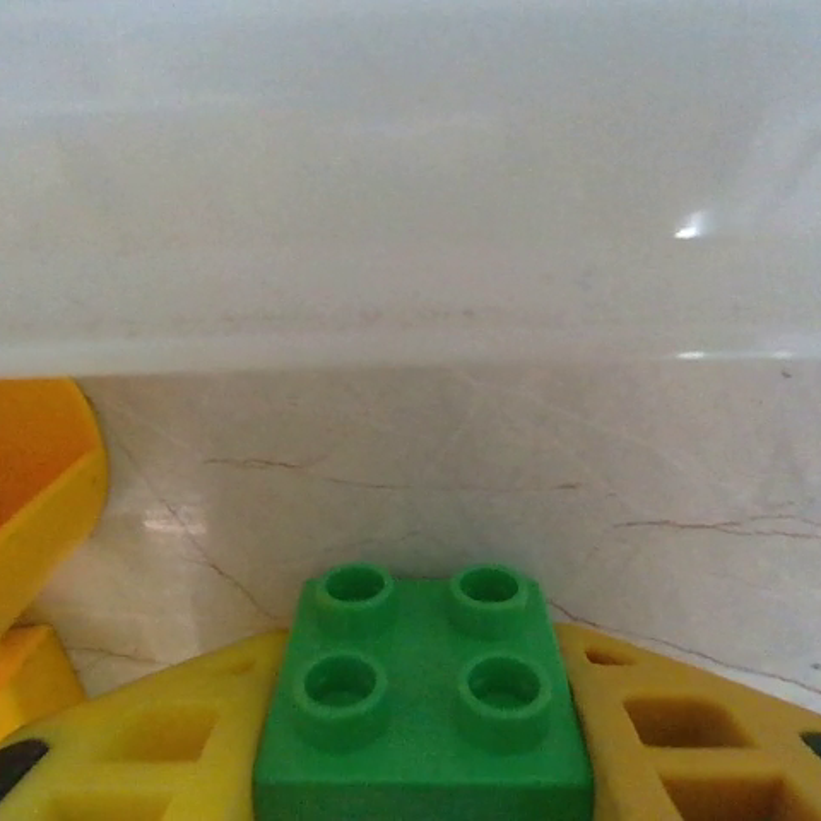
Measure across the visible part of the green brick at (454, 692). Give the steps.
Actual size ≈ 3.1 cm
Edge pixels: (276, 692), (568, 692)
Size in pixels = 568 - 276 = 292 px
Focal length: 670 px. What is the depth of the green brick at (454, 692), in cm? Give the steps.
Depth = focal length · actual size / size in pixels = 670 · 3.1 / 292 = 7.1 cm
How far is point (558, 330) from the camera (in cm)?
7.8
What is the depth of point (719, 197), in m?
0.072
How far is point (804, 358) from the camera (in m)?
0.078
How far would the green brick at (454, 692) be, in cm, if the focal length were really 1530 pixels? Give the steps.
Depth = focal length · actual size / size in pixels = 1530 · 3.1 / 292 = 16.2 cm
